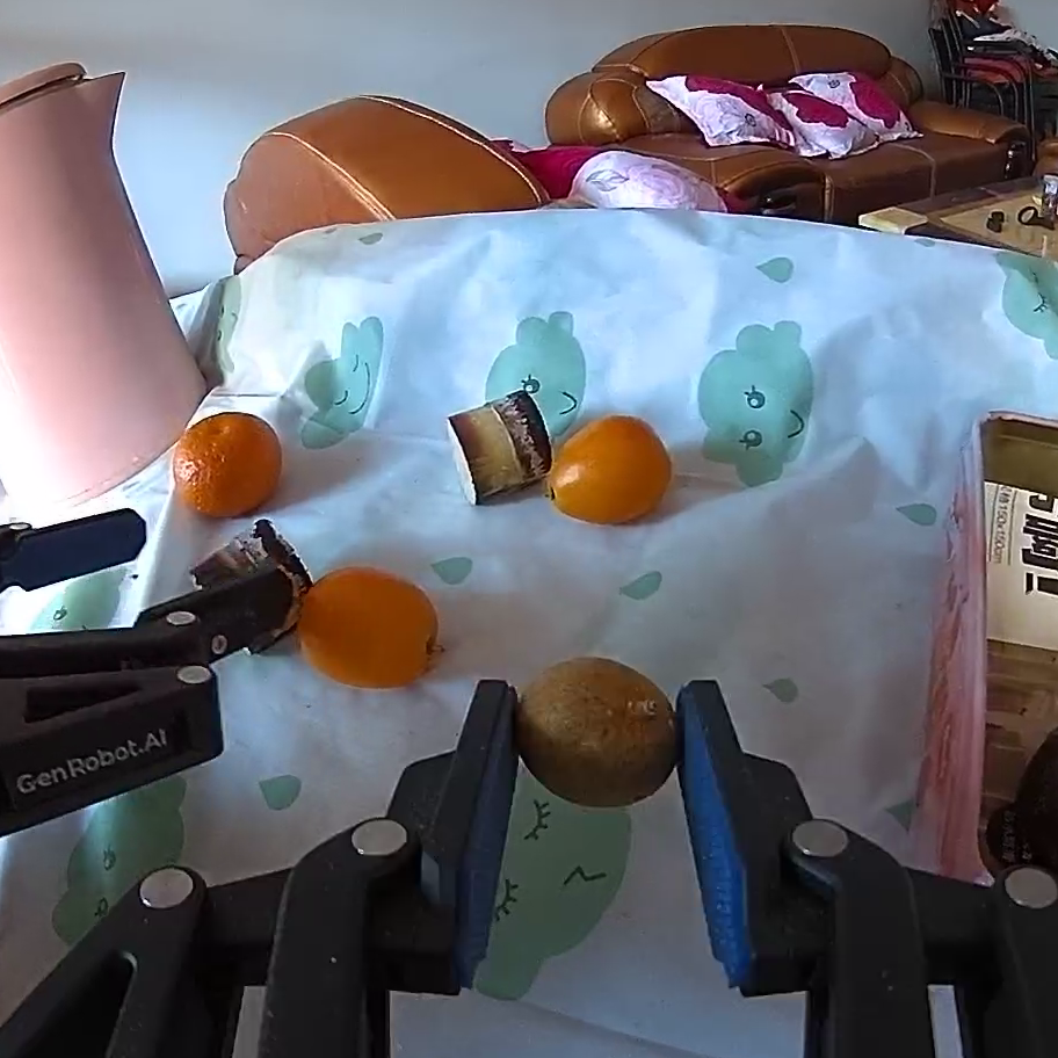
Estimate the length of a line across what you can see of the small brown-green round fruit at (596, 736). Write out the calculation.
True size ≈ 2.5 cm
Endpoints: (596, 657), (596, 806)
Size in the image = 806 − 657 = 149 px
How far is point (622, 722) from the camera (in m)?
0.11
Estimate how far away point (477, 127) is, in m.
2.23
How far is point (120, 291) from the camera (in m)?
0.29
